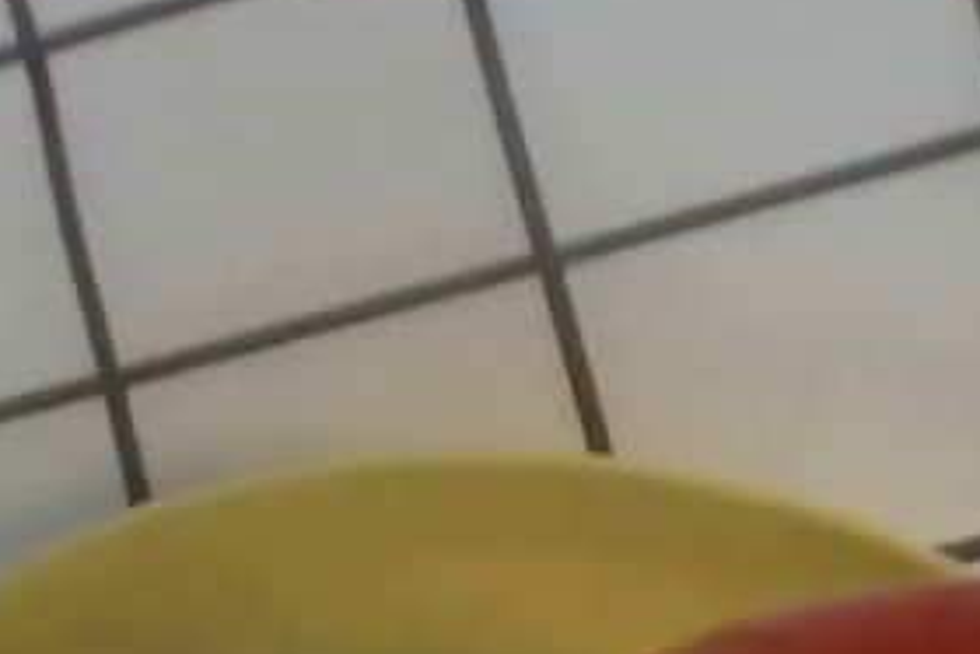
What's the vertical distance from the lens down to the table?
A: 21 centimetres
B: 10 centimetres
A
